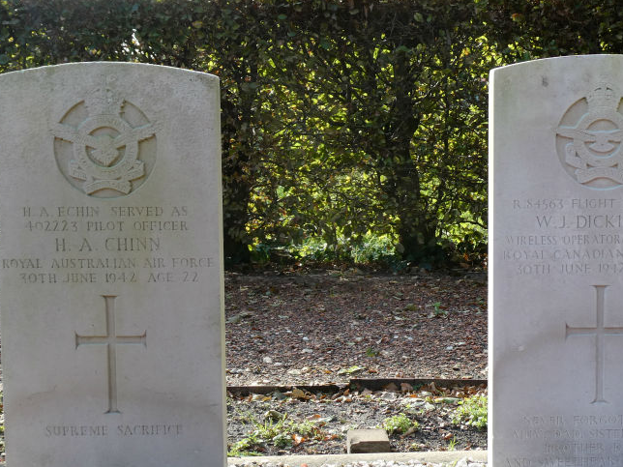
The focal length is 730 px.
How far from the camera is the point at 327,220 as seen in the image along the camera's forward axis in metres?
7.97

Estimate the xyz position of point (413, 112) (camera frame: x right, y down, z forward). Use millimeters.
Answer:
(1091, -1287, 7799)

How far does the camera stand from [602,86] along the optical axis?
10.0 feet

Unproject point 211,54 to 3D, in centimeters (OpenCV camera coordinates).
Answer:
(-103, -184, 769)

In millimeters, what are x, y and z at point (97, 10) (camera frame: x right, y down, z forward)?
(-2132, -2227, 7540)

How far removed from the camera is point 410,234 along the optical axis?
26.9ft

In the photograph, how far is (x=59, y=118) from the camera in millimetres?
3152

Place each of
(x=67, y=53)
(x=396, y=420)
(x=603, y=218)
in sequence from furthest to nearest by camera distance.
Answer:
(x=67, y=53) > (x=396, y=420) > (x=603, y=218)

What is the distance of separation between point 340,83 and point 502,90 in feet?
15.7

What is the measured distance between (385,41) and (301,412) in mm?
4445

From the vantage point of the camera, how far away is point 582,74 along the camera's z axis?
120 inches

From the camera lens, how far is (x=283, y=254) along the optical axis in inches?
345

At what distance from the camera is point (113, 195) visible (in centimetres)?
316

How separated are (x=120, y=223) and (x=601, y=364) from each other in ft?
7.21

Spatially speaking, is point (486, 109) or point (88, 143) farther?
point (486, 109)

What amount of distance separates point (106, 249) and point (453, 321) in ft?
12.7

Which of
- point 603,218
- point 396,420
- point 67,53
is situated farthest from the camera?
point 67,53

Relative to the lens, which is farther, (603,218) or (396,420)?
(396,420)

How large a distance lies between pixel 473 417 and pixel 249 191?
4.26m

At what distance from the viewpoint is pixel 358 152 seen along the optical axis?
789cm

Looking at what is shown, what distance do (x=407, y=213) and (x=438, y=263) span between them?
0.76 meters

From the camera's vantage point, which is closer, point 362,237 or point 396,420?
point 396,420

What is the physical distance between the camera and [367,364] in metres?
5.47
